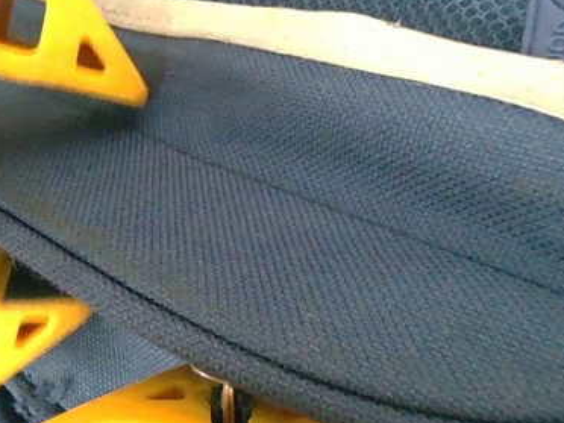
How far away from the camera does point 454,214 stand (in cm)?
9.5

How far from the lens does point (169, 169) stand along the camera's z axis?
10.6cm

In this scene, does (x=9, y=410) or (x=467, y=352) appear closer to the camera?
(x=467, y=352)

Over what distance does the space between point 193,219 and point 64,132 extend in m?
0.039

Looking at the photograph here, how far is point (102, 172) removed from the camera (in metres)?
0.104

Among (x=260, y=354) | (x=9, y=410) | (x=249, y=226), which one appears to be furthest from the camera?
(x=9, y=410)

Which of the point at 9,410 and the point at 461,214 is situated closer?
the point at 461,214

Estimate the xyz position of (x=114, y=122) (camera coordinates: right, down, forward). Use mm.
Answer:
(-34, -18, 118)

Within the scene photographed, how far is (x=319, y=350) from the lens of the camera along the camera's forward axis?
7.5 centimetres

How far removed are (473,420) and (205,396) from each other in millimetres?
33

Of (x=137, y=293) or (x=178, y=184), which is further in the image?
(x=178, y=184)

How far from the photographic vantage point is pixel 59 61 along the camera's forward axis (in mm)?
95

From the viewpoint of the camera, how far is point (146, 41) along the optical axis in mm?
130

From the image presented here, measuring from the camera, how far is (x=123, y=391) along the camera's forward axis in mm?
79

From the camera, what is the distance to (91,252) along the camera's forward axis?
0.278ft

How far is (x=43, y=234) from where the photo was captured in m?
0.091

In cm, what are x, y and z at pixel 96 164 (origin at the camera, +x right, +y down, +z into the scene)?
(-3.4, -0.9, 10.6)

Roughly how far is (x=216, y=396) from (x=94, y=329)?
0.069 m

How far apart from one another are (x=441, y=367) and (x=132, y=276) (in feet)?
0.135

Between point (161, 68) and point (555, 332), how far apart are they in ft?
0.288

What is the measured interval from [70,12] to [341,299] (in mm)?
62

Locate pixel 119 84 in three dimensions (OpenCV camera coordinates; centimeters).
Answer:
(-2.9, -2.3, 10.4)

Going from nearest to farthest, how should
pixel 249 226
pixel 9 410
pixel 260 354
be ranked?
pixel 260 354 < pixel 249 226 < pixel 9 410
